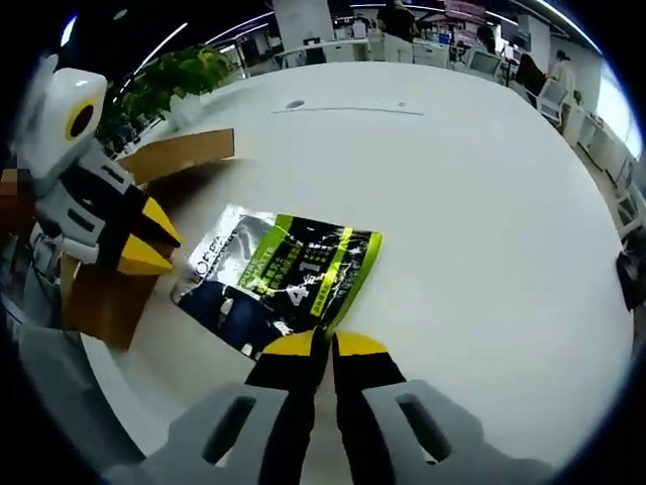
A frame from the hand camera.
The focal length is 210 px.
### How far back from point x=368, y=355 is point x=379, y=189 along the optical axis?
approx. 4.6 in

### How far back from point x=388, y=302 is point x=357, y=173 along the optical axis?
approx. 3.1 in

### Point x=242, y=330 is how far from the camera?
approx. 5.4 in

